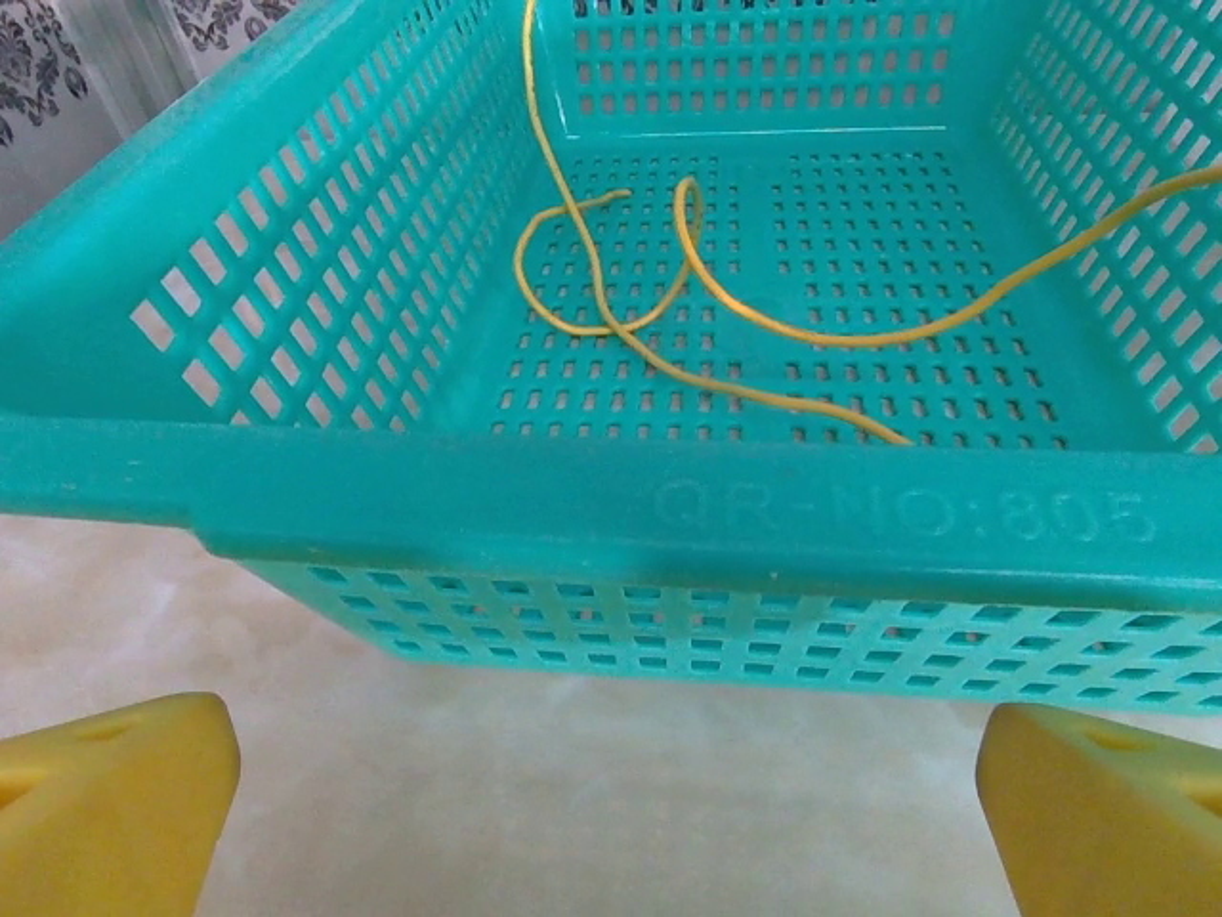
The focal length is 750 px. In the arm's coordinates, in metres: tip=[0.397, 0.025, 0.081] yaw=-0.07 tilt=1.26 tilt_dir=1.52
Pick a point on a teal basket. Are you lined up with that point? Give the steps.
Teal basket: pixel (273, 348)
Where the gripper would land if lowered straight down: (604, 739)
Error right in the picture ≈ -0.074 m
Error up in the picture ≈ 0.092 m
Picture right, in the arm's axes = (cos(yaw), sin(yaw)) = (cos(-0.07), sin(-0.07)) = (0.998, -0.070)
Picture up, in the arm's axes = (-sin(yaw), cos(yaw)) = (0.070, 0.998)
Move = error right * picture right + error up * picture up = -0.074 * (0.998, -0.070) + 0.092 * (0.070, 0.998) = (-0.067, 0.097) m
Target = tip + move = (0.397, 0.025) + (-0.067, 0.097) = (0.330, 0.122) m
Distance to move = sqrt((-0.067)^2 + 0.097^2) = 0.118 m
Lined up (within 0.02 m)? 0.118 >= 0.02, so no
